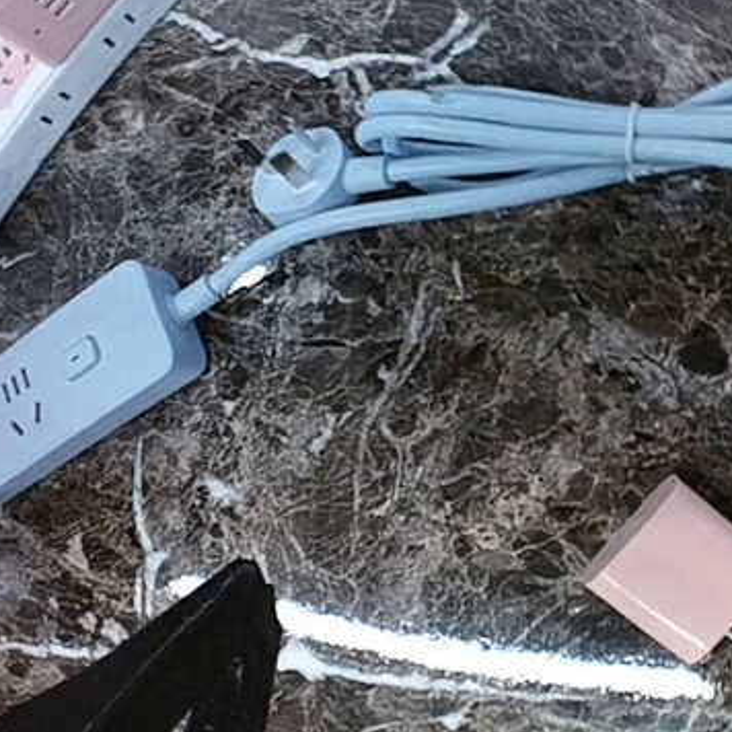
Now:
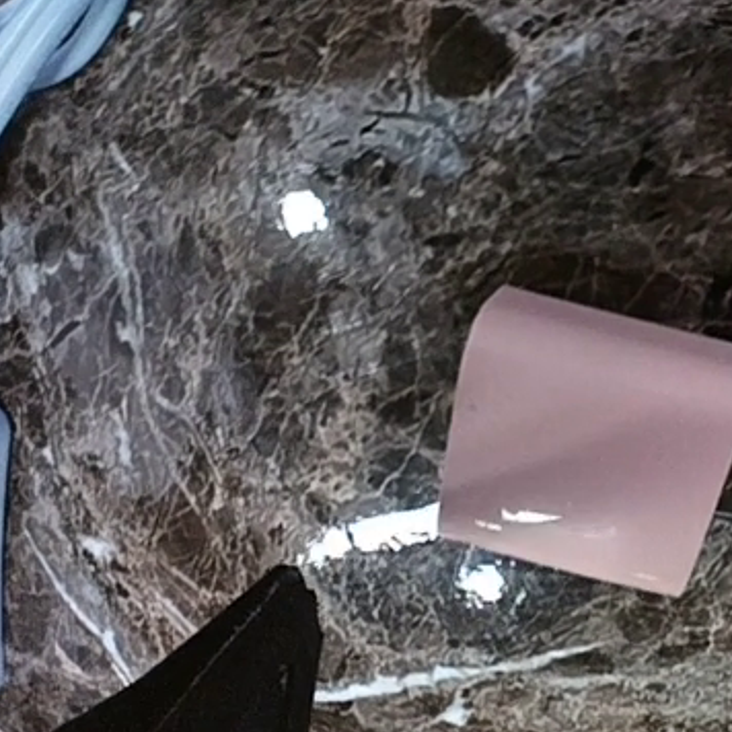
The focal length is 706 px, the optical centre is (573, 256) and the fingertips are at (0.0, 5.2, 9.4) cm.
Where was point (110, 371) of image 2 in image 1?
[350, 388]
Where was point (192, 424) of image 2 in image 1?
[400, 455]
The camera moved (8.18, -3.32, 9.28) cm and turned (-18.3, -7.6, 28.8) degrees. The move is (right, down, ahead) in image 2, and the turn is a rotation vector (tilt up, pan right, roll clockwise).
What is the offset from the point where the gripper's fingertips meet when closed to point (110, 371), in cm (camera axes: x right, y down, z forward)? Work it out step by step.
In image 1: (350, 388)
Lens distortion: too large to triangulate
Depth ≈ 14.7 cm
Right of the camera ≈ -11.4 cm
Down from the camera ≈ 2.8 cm
Offset = (right, down, depth) - fingertips = (-11.4, 2.8, 14.7) - (0.0, 5.2, 9.4) = (-11.4, -2.4, 5.3) cm
Is that point where the fingertips would close? no
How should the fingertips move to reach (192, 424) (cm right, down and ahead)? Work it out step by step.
In image 1: (400, 455)
Lens distortion: too large to triangulate
Depth ≈ 14.5 cm
Right of the camera ≈ -8.9 cm
Down from the camera ≈ 3.9 cm
Offset = (right, down, depth) - fingertips = (-8.9, 3.9, 14.5) - (0.0, 5.2, 9.4) = (-8.9, -1.3, 5.1) cm
Is that point where the fingertips would close? no
